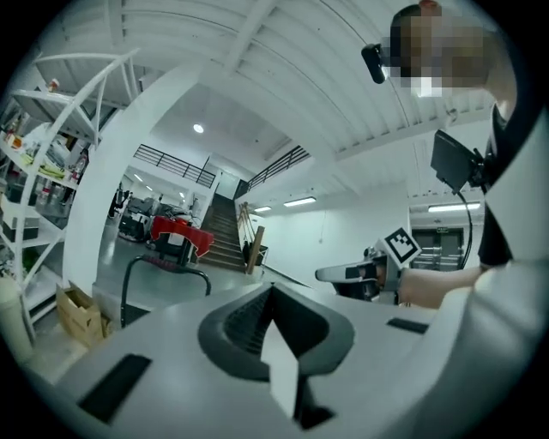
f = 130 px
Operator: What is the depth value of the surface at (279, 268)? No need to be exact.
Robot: About 414 centimeters
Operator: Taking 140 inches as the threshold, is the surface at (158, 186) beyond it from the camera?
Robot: Yes
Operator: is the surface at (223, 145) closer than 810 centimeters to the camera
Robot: Yes
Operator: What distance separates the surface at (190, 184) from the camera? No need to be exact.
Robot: About 571 centimeters
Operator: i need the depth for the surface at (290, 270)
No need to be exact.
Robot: About 372 centimeters
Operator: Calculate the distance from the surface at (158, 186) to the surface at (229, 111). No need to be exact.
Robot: About 560 centimeters
